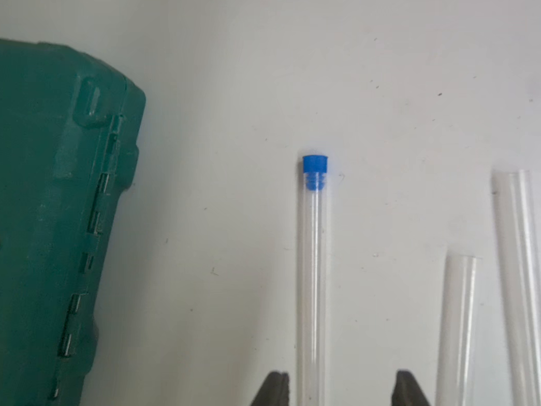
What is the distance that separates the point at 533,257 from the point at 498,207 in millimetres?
33

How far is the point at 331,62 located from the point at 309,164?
0.07 m

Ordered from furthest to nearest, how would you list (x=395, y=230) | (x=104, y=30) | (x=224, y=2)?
(x=104, y=30), (x=224, y=2), (x=395, y=230)

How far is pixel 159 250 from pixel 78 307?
0.176 feet

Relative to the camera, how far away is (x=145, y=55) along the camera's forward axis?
0.928 feet

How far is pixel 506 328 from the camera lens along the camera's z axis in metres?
0.18

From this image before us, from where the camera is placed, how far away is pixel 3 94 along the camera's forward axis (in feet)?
0.81

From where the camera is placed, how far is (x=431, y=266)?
198mm

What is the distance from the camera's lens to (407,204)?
0.676 ft

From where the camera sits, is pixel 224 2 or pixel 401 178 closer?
pixel 401 178

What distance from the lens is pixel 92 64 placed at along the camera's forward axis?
236 millimetres

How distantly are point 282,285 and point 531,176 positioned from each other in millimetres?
168

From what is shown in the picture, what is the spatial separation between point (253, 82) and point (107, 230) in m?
0.14

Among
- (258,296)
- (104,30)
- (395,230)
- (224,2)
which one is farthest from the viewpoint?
(104,30)

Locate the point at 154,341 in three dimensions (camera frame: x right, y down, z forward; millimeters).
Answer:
(-75, 88, 260)

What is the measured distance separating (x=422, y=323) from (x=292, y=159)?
0.13 metres

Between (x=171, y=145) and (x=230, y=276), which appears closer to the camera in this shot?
(x=230, y=276)

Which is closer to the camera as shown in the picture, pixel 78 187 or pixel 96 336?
pixel 78 187

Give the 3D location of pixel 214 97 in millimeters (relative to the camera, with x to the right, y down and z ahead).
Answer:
(-37, -71, 260)

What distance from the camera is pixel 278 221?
235 millimetres

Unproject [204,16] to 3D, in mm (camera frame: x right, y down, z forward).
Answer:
(-46, -129, 268)

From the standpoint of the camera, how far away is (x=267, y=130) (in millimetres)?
243

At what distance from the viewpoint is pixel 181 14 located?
275mm
